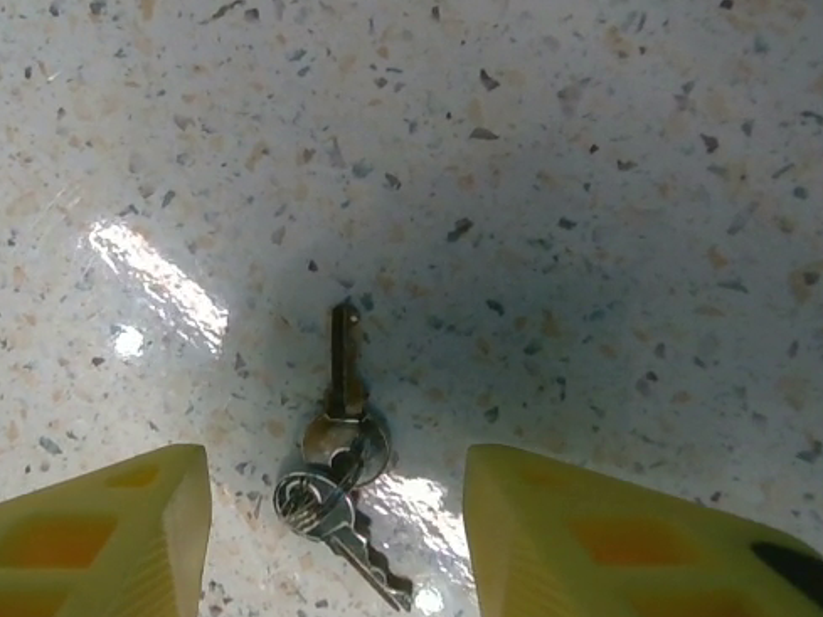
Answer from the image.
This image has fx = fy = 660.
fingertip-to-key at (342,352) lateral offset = 0.1 cm right
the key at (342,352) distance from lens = 10.3 cm
